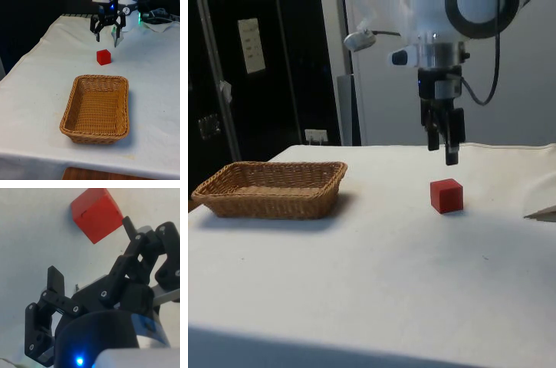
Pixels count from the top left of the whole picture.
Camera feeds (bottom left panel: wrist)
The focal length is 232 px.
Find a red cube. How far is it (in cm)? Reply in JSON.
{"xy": [97, 213], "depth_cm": 28.7}
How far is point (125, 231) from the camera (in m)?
0.361
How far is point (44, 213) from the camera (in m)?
0.338
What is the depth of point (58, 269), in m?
0.407
